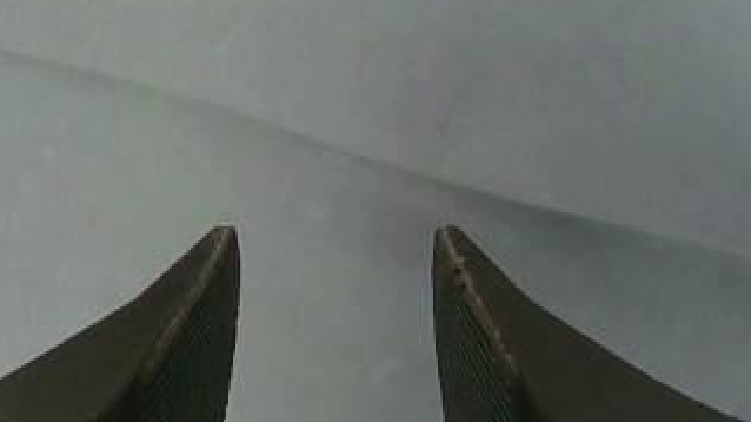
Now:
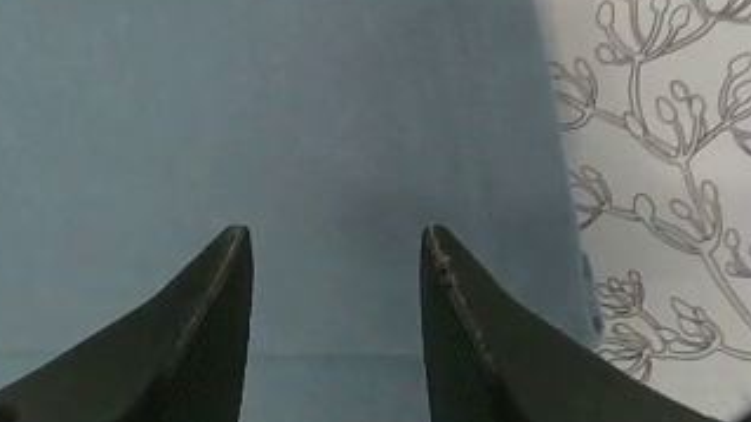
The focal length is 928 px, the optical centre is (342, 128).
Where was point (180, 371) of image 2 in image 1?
on the gripper
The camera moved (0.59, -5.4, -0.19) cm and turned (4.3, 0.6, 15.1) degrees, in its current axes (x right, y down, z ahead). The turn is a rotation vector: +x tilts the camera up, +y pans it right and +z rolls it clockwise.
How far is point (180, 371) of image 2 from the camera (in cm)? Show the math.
Same point in image 1: it moves with the camera, so can't triangulate
Depth by eye ≈ 8.8 cm
